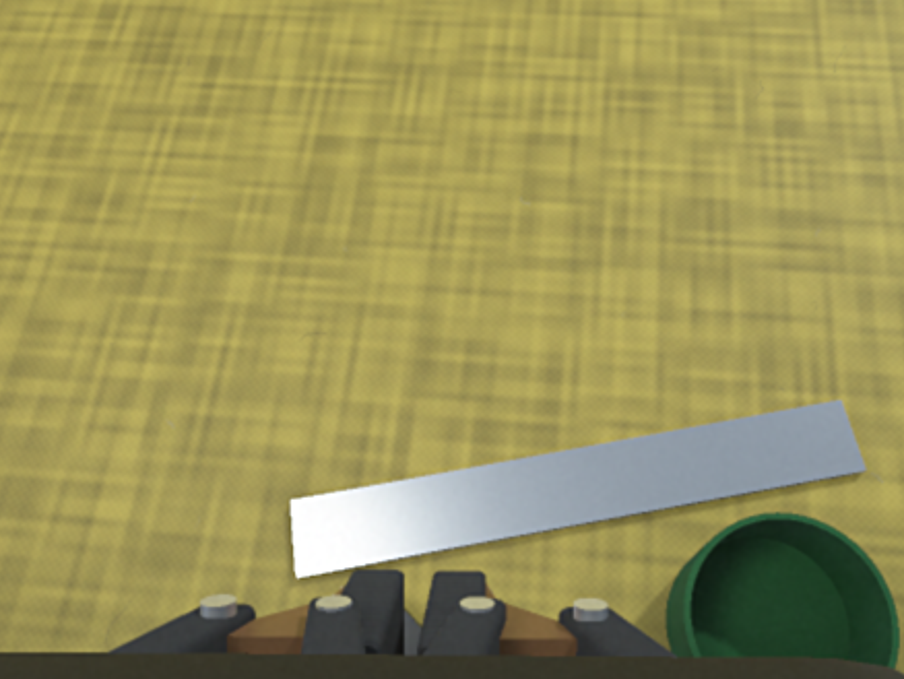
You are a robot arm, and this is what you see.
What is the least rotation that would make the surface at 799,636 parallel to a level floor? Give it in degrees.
0
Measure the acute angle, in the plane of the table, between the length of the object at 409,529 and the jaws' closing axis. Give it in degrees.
10
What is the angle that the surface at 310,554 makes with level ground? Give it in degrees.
0
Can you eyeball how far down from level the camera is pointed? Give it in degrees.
66
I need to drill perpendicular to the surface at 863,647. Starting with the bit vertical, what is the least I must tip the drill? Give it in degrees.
89
